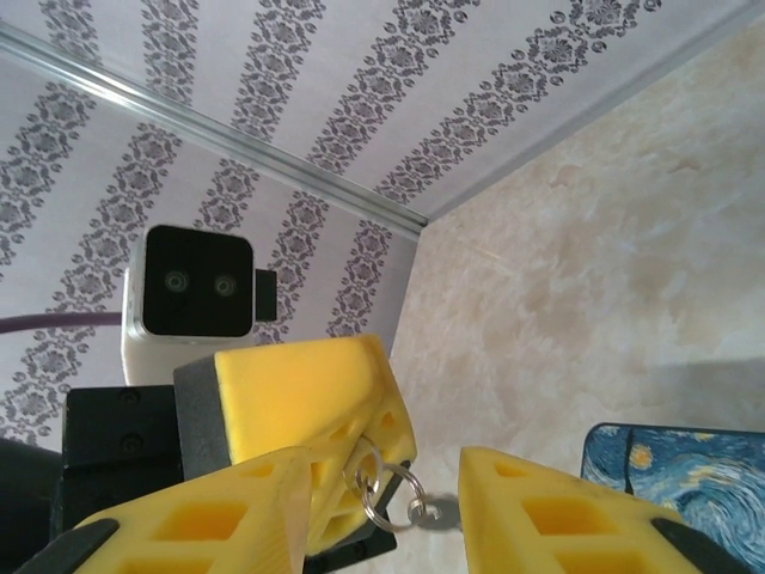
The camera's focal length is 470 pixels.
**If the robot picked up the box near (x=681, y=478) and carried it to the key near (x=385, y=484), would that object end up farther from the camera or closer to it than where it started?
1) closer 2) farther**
1

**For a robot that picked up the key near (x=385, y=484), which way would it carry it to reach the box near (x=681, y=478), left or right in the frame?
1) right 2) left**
1

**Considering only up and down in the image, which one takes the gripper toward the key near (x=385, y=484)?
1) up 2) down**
2

